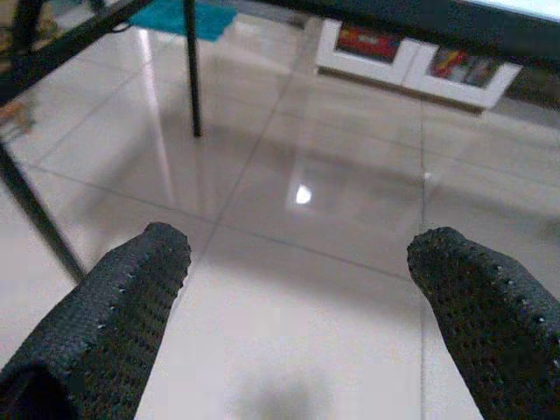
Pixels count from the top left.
Tell me how far into the scene pixel (67, 304) sits, measured from the camera. Use mm.
Roughly 62 millimetres from the viewpoint.

Tell me how far into the scene pixel (437, 283) sits, measured from the camera. Use mm.
Roughly 90 millimetres from the viewpoint.

Tell me how far into the scene pixel (51, 223) sits, measured from the camera. Use mm.
Roughly 575 millimetres from the viewpoint.

Tell me how far into the scene pixel (196, 315) sits, measured from the camera. Use mm.
Roughly 739 millimetres from the viewpoint.

